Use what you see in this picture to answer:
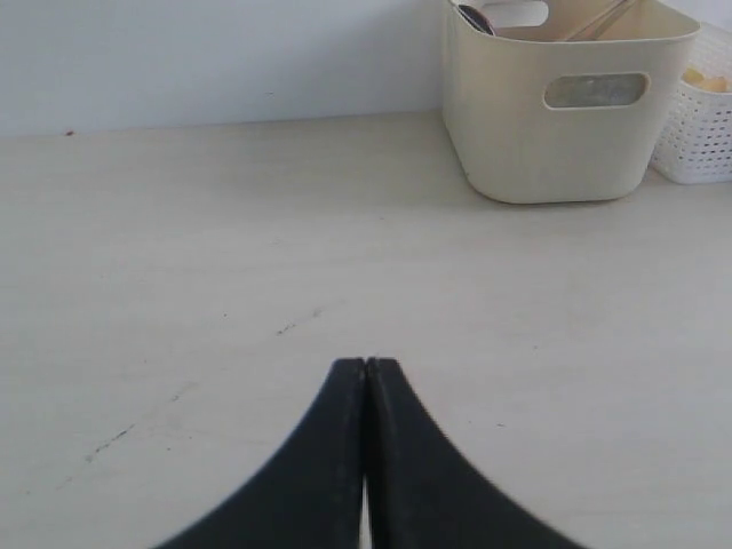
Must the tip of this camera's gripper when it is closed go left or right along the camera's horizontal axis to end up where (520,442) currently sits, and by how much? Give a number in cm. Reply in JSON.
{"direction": "right", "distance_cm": 8.2}

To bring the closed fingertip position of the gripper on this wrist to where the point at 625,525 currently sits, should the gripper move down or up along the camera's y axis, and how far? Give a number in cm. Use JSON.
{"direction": "down", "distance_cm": 9.7}

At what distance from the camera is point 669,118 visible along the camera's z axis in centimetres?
51.2

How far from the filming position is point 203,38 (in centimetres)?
60.0

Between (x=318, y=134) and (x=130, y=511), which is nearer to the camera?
(x=130, y=511)

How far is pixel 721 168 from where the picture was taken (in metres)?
0.515

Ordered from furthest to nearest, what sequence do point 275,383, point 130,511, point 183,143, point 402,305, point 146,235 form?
point 183,143 > point 146,235 > point 402,305 > point 275,383 > point 130,511

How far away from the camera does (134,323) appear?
0.387 metres

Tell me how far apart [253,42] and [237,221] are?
23.1cm

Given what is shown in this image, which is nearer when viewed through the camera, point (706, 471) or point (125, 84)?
point (706, 471)

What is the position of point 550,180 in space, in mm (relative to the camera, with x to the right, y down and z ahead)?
(158, -58, 476)

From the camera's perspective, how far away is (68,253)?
0.456 metres

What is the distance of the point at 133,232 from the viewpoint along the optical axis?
0.478 m

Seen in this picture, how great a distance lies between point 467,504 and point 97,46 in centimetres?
64.7

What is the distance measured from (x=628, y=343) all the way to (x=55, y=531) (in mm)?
335

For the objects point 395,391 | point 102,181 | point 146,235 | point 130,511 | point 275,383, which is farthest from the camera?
point 102,181

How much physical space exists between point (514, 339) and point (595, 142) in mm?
192

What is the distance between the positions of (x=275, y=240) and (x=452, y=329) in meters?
0.171

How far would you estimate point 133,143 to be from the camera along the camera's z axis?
62.1 centimetres

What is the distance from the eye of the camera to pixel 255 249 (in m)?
0.453

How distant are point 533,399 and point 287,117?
45.5 cm

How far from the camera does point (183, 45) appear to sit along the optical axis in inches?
23.69

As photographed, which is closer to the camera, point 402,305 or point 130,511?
point 130,511

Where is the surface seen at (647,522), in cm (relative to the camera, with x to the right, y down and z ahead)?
(13.3, 12.8, 26.6)

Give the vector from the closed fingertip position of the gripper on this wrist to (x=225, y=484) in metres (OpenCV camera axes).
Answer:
(-0.072, 0.088, 0.169)

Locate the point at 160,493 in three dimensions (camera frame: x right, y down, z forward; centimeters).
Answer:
(-10.2, 12.3, 28.5)

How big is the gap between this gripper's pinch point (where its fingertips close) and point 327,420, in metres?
0.032
